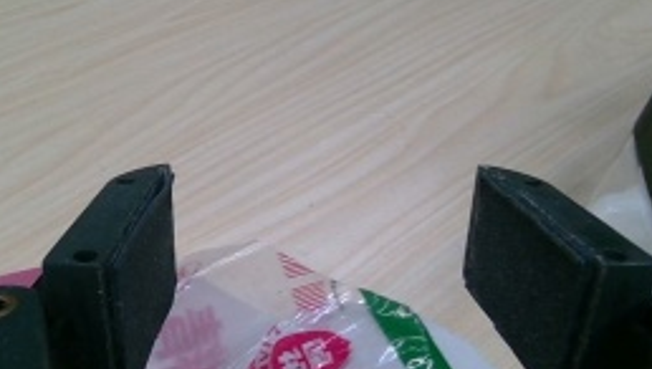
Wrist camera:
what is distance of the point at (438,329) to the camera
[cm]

16.6 cm

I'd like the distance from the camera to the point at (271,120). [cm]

28.0 cm

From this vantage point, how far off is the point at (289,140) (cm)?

27.0 cm

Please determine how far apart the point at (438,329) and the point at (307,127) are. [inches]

5.5 in

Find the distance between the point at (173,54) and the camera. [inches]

12.4 in

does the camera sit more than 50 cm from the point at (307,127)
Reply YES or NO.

NO

